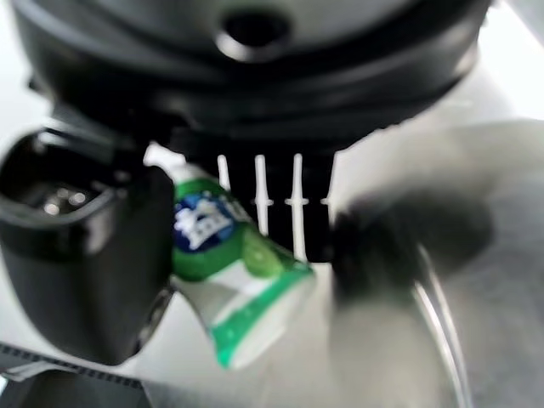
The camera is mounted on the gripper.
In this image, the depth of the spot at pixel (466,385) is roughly 7 cm.
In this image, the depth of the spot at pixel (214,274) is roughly 8 cm.
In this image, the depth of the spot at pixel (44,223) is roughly 5 cm.
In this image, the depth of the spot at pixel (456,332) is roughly 7 cm.
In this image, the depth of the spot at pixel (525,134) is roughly 7 cm.
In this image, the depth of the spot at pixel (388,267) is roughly 9 cm.
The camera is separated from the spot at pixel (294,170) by 10 cm.
